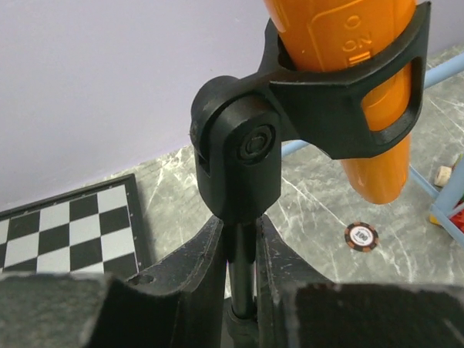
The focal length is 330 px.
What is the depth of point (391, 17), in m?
0.09
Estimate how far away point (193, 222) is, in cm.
42.6
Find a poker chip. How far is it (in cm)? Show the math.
Position in the image: (361, 235)
Opposite edges: (349, 225), (373, 248)
Size in the image = sqrt((373 - 349)^2 + (248 - 225)^2) = 33 px
Real size: about 3.8 cm
Distance from the camera = focal length * real size / size in the image = 330 * 3.8 / 33 = 38.0 cm
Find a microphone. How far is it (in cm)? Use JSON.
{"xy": [336, 28], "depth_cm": 8.7}
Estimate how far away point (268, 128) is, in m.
0.09
